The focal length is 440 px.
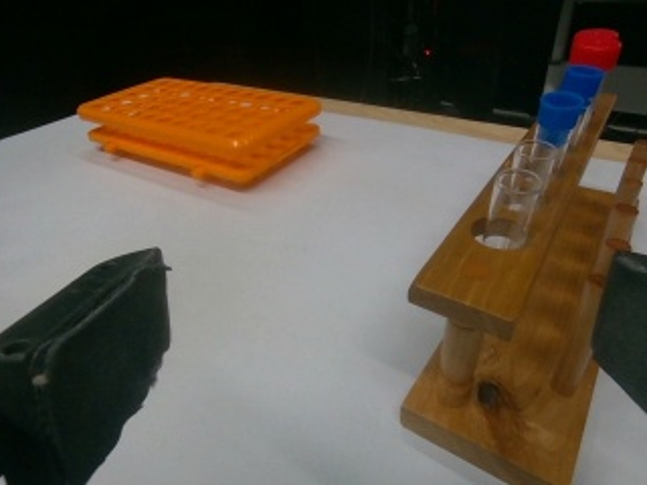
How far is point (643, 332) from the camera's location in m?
0.075

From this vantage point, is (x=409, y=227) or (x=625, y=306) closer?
(x=625, y=306)

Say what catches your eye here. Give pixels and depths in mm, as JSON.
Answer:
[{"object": "red cap", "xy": [597, 47], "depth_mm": 207}]

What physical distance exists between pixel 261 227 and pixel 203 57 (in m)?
1.369

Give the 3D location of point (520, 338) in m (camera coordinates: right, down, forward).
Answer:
(0.097, 0.047, 0.213)

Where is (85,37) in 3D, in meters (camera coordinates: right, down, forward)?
(-0.562, -0.486, 1.047)

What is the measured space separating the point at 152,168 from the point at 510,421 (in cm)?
39.3

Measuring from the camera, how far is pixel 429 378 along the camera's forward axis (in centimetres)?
19.9

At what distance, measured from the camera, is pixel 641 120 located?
177.5 centimetres

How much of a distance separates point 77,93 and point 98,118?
2.390 ft

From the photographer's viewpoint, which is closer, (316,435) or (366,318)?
(316,435)

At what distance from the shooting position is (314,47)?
1.587 m

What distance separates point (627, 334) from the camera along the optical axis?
7.8 centimetres

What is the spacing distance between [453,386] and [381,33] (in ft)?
5.119

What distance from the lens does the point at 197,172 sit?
1.293ft

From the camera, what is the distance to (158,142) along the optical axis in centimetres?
43.2

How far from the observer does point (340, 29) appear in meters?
1.524

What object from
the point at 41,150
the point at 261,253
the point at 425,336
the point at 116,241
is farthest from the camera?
the point at 41,150
